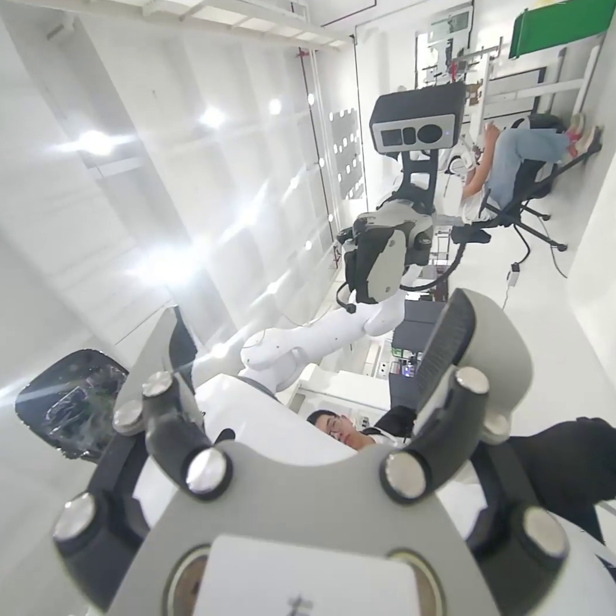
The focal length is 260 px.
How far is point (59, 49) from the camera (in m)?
3.00
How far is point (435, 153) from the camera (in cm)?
23.4
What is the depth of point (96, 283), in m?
3.68
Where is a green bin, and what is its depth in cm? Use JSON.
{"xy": [572, 20], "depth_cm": 165.9}
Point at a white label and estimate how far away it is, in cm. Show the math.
Pixel: (251, 576)
Edge pixels: (204, 575), (413, 575)
Size in pixels = 413 - 204 = 209 px
True size: about 3.6 cm
Depth = focal length * true size / size in pixels = 260 * 3.6 / 209 = 4.5 cm
